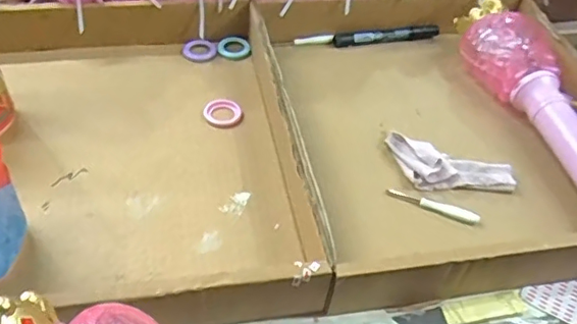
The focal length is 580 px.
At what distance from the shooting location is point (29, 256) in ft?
1.508

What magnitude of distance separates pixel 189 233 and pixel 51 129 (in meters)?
0.186

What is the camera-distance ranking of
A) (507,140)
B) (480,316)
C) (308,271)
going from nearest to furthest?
(308,271) < (480,316) < (507,140)

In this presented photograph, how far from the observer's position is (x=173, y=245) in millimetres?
479

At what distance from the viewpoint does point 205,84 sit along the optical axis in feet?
2.051

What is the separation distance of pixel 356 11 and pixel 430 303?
367mm

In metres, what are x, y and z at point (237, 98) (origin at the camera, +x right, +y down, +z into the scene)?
(-0.054, -0.067, 0.610)

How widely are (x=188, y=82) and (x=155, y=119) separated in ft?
0.224

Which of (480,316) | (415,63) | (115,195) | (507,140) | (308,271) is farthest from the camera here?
(415,63)

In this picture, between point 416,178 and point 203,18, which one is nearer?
point 416,178

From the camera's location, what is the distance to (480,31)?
0.639 m

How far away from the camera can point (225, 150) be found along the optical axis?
558mm

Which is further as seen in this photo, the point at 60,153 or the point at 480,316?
the point at 60,153

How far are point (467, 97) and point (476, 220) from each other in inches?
7.51

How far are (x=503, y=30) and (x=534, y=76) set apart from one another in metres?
0.069

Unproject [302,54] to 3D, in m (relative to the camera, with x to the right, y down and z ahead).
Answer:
(0.016, -0.123, 0.669)

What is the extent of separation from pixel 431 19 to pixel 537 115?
7.70 inches

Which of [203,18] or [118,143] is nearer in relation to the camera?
[118,143]

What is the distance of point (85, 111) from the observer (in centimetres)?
58.2

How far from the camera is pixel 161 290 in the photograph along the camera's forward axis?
386mm

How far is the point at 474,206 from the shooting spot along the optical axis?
534 millimetres

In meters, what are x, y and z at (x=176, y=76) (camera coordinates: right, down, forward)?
(-0.121, -0.092, 0.631)

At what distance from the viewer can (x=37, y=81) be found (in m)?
0.603
